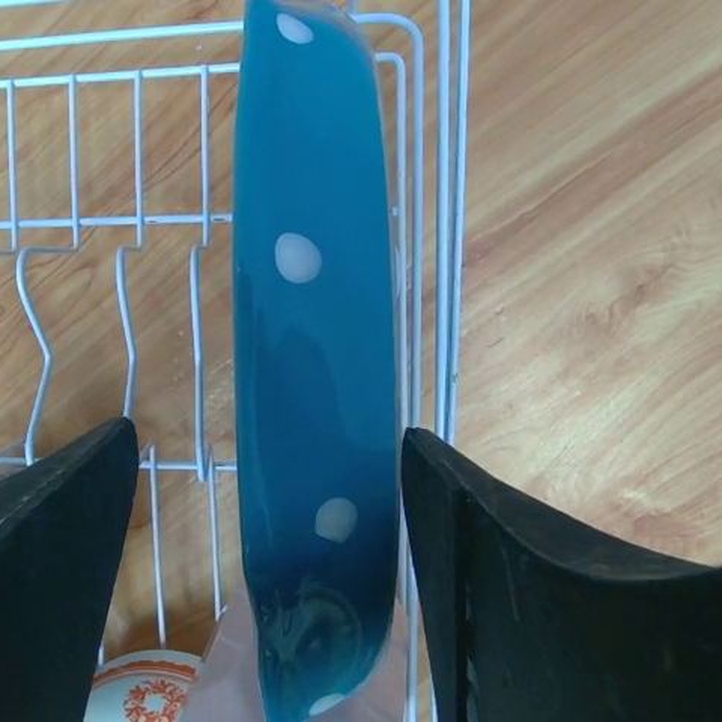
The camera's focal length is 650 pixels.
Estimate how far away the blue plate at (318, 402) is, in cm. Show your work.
Real span ≈ 2.6 cm
Edges: (237, 362), (395, 357)
Span in pixels = √((395 - 237)² + (362 - 357)²) = 158 px
Depth = focal length × real span / span in pixels = 650 × 2.6 / 158 = 10.7 cm
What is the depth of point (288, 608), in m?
0.105
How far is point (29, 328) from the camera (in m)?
0.320
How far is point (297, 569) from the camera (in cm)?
10.3
